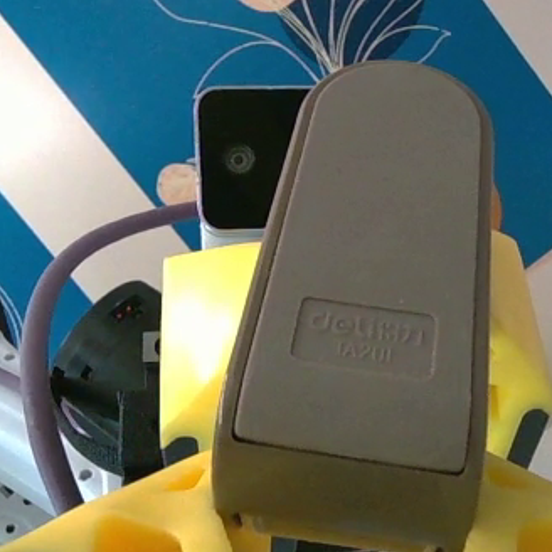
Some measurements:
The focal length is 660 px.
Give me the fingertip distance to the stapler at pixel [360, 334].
3 centimeters

